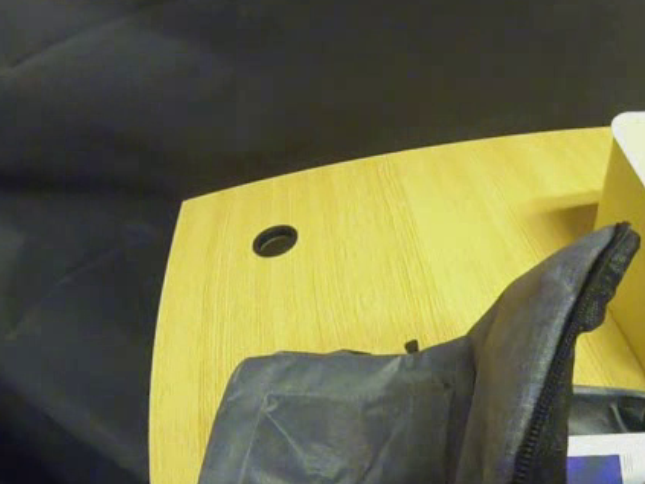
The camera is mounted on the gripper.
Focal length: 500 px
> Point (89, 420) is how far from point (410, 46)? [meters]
0.76 m
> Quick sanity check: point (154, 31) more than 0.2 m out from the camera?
yes
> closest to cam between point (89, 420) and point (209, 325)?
point (209, 325)
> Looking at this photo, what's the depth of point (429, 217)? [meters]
0.57 m
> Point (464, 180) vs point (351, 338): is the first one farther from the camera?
yes
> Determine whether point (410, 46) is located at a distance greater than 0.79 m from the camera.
no
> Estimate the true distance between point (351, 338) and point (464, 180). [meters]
0.29 m
